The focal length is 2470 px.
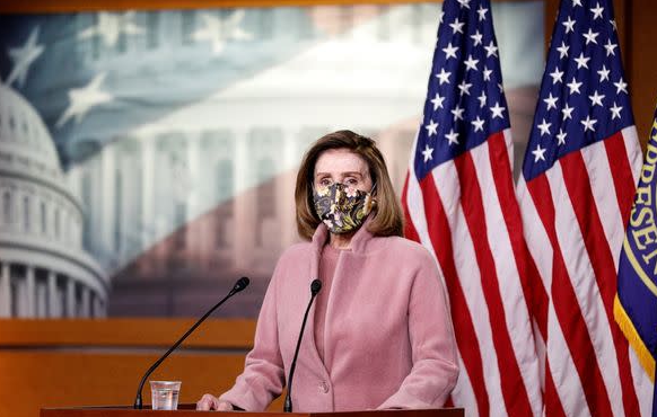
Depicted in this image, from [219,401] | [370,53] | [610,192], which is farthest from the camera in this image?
[370,53]

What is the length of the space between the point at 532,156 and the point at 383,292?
8.28 feet

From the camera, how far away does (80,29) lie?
11.1 meters

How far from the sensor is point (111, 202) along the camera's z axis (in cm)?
1095

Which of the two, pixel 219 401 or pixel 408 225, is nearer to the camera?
pixel 219 401

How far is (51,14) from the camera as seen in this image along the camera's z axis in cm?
1109

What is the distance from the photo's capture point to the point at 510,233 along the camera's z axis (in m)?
8.99

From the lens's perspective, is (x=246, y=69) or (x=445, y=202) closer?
(x=445, y=202)

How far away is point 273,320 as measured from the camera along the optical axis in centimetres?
701

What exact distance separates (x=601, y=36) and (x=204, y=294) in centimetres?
252

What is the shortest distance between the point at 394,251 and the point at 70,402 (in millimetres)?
4296

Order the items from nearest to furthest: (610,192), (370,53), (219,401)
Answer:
(219,401) → (610,192) → (370,53)

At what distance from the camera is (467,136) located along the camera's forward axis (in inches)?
364

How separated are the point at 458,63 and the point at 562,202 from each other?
2.42 feet

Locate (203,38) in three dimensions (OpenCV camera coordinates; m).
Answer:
(-0.55, -0.75, 10.89)

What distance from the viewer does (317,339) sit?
264 inches

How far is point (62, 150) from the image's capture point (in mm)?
11019

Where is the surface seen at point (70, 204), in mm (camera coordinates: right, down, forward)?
(-1145, -18, 10981)

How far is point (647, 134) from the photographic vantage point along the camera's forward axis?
390 inches

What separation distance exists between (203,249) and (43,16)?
4.26 feet

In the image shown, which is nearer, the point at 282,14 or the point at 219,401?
the point at 219,401

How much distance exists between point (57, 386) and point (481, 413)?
262 centimetres

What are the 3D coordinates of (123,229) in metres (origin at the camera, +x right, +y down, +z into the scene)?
(-0.91, 0.09, 10.93)
